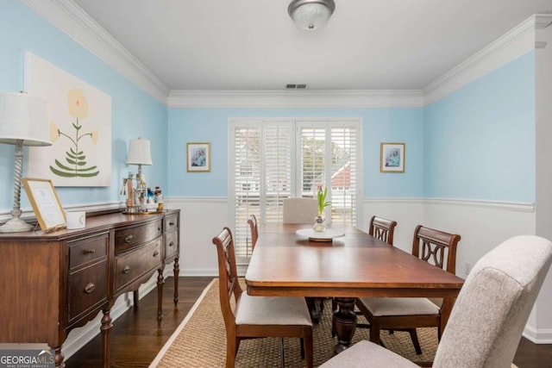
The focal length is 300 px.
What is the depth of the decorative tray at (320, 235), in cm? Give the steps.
Opposite edges: (296, 234), (344, 235)
Physical size: about 34.6 cm
Apparent size = sqrt((344 - 296)^2 + (235 - 234)^2) = 48 px
Distance = focal length * physical size / apparent size = 300 * 34.6 / 48 = 216.2 cm
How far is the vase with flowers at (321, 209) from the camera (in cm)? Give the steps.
Opposite edges: (324, 186), (320, 232)
Physical size: about 33.2 cm
Apparent size = sqrt((324 - 320)^2 + (232 - 186)^2) = 46 px
Distance = focal length * physical size / apparent size = 300 * 33.2 / 46 = 216.5 cm
